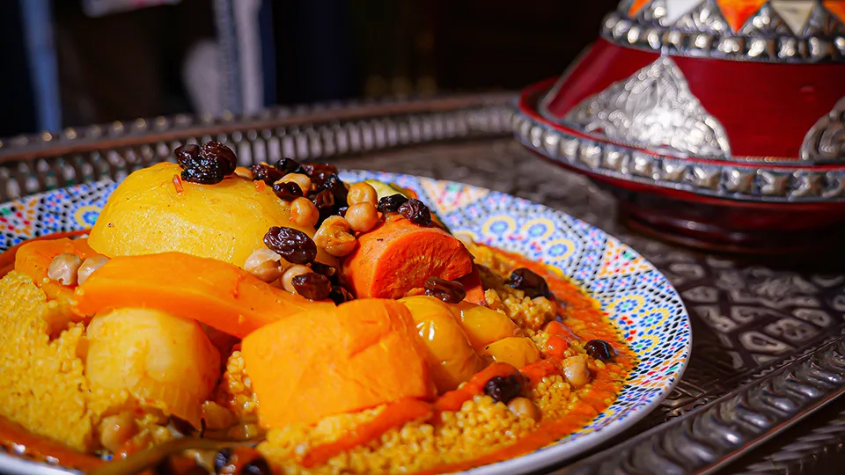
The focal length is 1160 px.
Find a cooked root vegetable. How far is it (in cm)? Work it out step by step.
Pixel: (188, 291)
Edges: (79, 286), (331, 307)
Size in pixels = sqrt((331 - 79)^2 + (307 - 286)^2) = 253 px
Physical size: about 8.8 cm
Depth = focal length * physical size / size in pixels = 1160 * 8.8 / 253 = 40.3 cm
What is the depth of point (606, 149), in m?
0.52
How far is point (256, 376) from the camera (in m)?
0.39
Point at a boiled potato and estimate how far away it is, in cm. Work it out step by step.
Pixel: (190, 217)
Edges: (100, 215), (313, 230)
Size in pixels = sqrt((313 - 100)^2 + (230 - 215)^2) = 214 px
Physical size: about 8.2 cm
Depth = focal length * physical size / size in pixels = 1160 * 8.2 / 214 = 44.4 cm
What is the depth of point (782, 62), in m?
0.50
